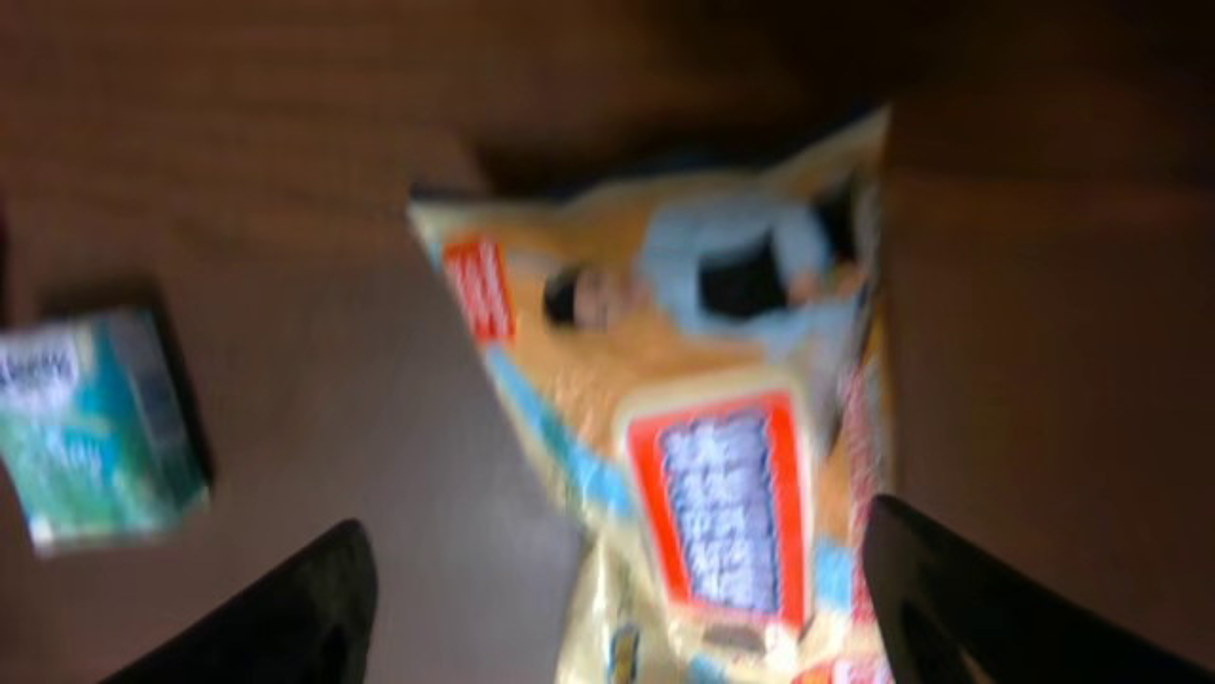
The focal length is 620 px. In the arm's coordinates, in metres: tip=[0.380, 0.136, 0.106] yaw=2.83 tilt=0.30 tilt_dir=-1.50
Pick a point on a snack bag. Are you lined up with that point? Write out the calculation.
Snack bag: at (95, 439)
Spot straight below the gripper: (633, 428)
Gap right in the image ≈ -0.176 m
Gap up in the image ≈ -0.016 m
Image right, in the arm's axes = (cos(yaw), sin(yaw)) = (cos(2.83), sin(2.83)) = (-0.952, 0.307)
Image up, in the arm's axes = (-sin(yaw), cos(yaw)) = (-0.307, -0.952)
Move = gap right × image right + gap up × image up = -0.176 × (-0.952, 0.307) + (-0.016) × (-0.307, -0.952) = (0.172, -0.039) m
New position = tip + move = (0.380, 0.136) + (0.172, -0.039) = (0.552, 0.097) m
Distance to move = √(0.172² + (-0.039)²) = 0.176 m
Lined up (within 0.02 m)? 0.176 ≥ 0.02, so no
